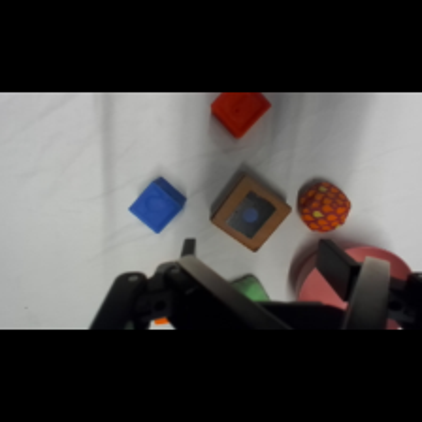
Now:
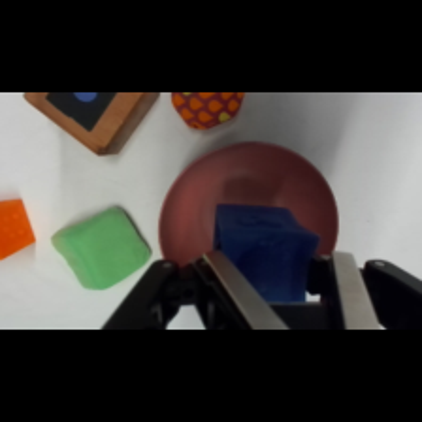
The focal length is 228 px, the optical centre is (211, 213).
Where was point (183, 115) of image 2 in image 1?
[309, 225]
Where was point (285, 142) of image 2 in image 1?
[367, 228]
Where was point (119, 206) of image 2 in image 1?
[251, 274]
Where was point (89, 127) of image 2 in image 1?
[250, 236]
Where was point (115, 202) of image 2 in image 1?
[249, 272]
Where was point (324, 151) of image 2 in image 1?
[395, 233]
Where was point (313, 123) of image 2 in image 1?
[387, 216]
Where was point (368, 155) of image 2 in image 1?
out of view
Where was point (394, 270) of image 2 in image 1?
on the gripper
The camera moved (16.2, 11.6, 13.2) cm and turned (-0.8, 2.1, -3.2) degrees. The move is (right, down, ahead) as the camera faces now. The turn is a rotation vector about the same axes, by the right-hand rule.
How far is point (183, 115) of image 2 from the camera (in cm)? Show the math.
Same point in image 1: (309, 225)
Lens distortion: small
Without the rotation = (309, 225) rotated by (0.8, -2.1, 3.2) degrees = (298, 227)
Shift in x = 298 - 183 = 115 px
Pixels from centre = 298 - 211 = 87 px
Depth = (focal length * move right - pixels from centre * move ahead) / shift = (228 * 16.2 - 87 * 13.2) / 115 = (3693.6 - 1148.4) / 115 = 2545.2 / 115 = 22.1 cm
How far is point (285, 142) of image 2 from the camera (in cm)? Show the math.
Same point in image 1: (367, 228)
Lens distortion: small
Without the rotation = (367, 228) rotated by (0.8, -2.1, 3.2) degrees = (354, 233)
Shift in y = 233 - 142 = 91 px
Pixels from centre = 233 - 213 = 20 px
Depth = (focal length * move down - pixels from centre * move ahead) / shift = (228 * 11.6 - 20 * 13.2) / 91 = (2644.8 - 264) / 91 = 2380.8 / 91 = 26.2 cm
